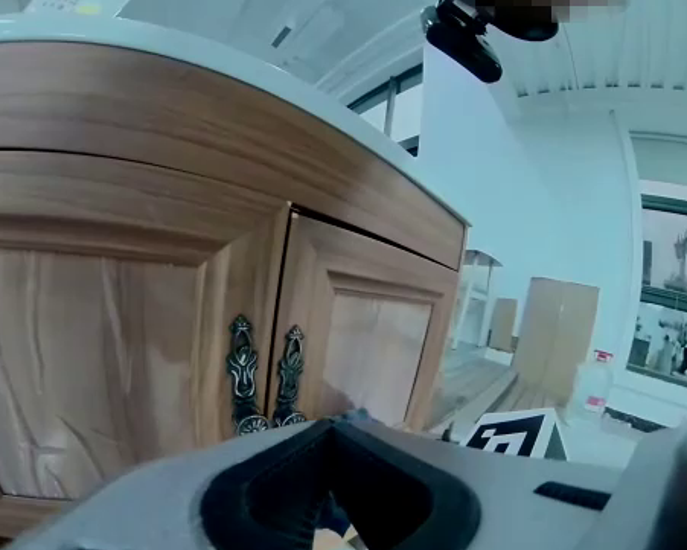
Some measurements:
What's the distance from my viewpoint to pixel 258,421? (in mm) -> 139
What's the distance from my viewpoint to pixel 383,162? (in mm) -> 210
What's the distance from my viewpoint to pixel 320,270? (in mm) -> 172
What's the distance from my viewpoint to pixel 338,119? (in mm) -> 172
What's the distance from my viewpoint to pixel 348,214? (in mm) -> 187
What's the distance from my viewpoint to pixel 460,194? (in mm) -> 2460
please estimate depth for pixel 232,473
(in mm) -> 51
